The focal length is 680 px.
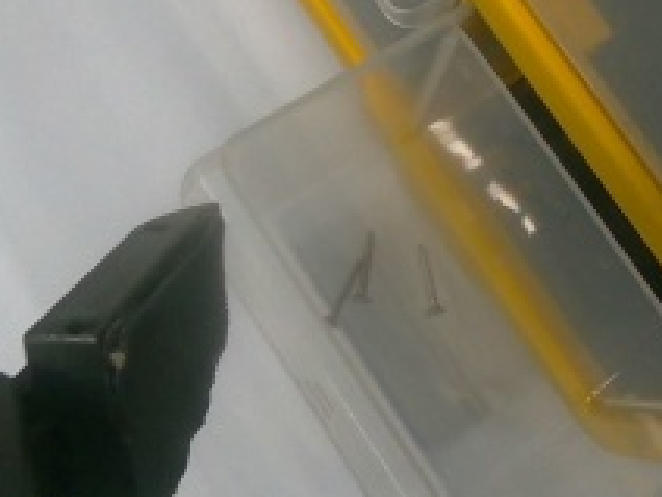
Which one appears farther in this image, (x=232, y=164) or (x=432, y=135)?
(x=432, y=135)

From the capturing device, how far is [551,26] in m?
0.14

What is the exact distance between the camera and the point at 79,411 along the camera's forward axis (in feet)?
0.23

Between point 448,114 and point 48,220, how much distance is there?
15.0 cm

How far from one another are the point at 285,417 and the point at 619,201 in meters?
0.14

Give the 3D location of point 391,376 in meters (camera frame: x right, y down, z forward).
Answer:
(0.023, 0.047, 0.249)

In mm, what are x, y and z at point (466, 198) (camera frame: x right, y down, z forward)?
(46, -17, 224)

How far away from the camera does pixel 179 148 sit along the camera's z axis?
0.855 feet

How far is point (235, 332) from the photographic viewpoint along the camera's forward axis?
9.83 inches

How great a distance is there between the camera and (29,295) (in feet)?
0.82

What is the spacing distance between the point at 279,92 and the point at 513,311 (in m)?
0.12

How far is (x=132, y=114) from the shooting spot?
0.26 meters

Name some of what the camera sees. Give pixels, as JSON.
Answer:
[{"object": "clear drawer", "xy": [432, 361]}]

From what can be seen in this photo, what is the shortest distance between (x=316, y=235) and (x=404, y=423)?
0.08 metres

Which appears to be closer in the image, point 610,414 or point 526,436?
point 610,414

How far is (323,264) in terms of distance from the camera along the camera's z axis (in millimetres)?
256

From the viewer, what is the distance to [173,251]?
3.35 inches

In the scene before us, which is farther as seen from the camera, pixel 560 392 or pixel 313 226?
pixel 313 226
